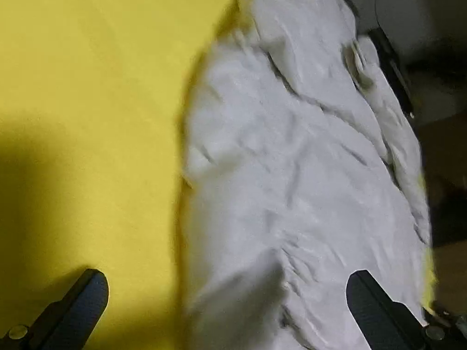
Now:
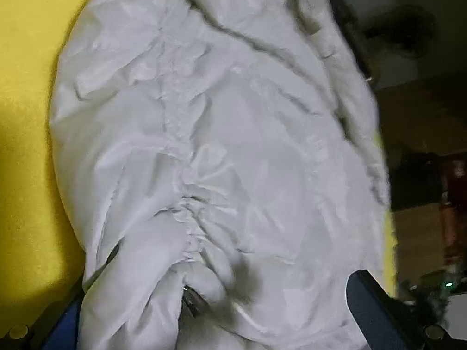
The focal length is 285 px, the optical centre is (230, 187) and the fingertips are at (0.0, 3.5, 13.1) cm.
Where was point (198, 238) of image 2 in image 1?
[289, 271]
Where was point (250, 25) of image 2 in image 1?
[320, 90]
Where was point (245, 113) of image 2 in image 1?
[320, 171]
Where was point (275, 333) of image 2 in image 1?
[336, 347]
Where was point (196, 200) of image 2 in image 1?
[289, 244]
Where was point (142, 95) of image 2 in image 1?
[254, 162]
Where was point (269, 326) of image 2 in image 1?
[332, 341]
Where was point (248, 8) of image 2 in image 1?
[317, 73]
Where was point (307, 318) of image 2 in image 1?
[359, 338]
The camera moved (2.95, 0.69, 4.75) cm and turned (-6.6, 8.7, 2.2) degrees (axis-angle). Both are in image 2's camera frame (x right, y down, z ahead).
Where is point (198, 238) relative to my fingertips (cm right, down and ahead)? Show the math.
In image 1: (289, 271)
Lens distortion: too large to triangulate
Estimated depth ~ 13.5 cm
Right of the camera = (x - centre x) * depth / focal length = (198 - 230) * 13.5 / 285 = -1.5 cm
Down from the camera = (y - centre y) * depth / focal length = (238 - 187) * 13.5 / 285 = 2.4 cm
Offset = (right, down, depth) - fingertips = (-1.5, 2.4, 13.5) - (0.0, 3.5, 13.1) = (-1.5, -1.1, 0.4) cm
Is that point where the fingertips would close? maybe
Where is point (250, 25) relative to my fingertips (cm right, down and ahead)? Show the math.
In image 1: (320, 90)
Lens distortion: too large to triangulate
Estimated depth ~ 19.8 cm
Right of the camera ~ 1.6 cm
Down from the camera ~ -12.8 cm
Offset = (right, down, depth) - fingertips = (1.6, -12.8, 19.8) - (0.0, 3.5, 13.1) = (1.6, -16.3, 6.7) cm
Is that point where the fingertips would close? no
